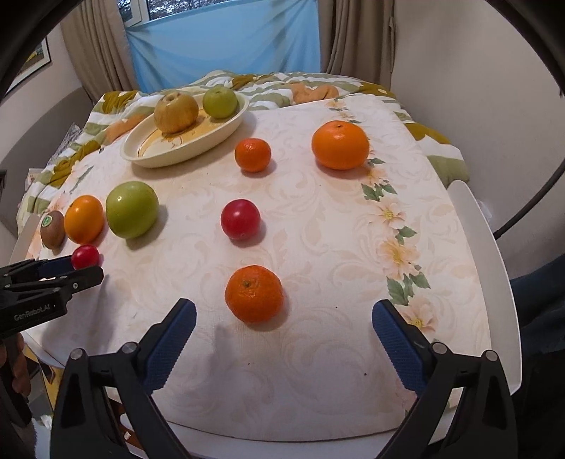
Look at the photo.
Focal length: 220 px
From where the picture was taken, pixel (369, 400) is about 0.10 metres away.
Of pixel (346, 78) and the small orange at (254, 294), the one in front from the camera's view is the small orange at (254, 294).
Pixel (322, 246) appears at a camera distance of 0.16 metres.
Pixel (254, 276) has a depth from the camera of 0.12 metres.
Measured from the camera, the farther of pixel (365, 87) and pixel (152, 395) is pixel (365, 87).
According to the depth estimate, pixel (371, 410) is 0.10 metres from the camera.
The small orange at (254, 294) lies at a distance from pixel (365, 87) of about 1.10 metres.
